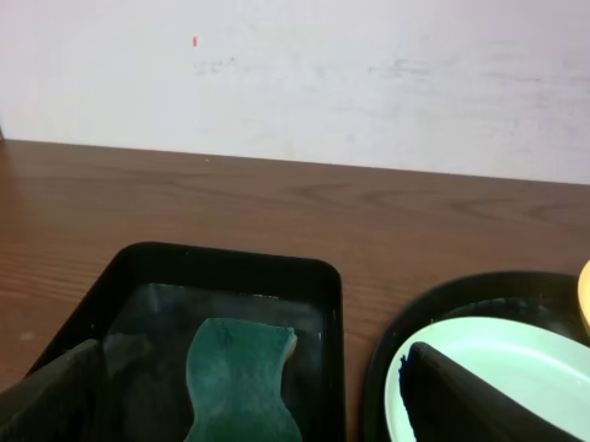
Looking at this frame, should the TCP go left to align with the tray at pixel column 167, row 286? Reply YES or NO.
YES
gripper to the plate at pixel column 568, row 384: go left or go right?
right
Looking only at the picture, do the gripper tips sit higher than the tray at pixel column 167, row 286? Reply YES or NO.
NO
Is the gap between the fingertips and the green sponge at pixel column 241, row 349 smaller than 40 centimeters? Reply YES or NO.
YES
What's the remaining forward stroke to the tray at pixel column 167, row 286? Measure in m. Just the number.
0.230
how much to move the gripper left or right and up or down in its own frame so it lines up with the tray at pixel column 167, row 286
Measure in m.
left 0.081 and down 0.140
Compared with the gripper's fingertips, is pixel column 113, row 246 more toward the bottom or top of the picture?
top
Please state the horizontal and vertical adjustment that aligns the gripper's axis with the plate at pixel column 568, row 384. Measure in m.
right 0.218 and down 0.151
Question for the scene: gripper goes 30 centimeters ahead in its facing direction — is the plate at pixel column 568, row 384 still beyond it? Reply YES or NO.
NO
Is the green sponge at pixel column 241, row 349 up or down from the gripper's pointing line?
down
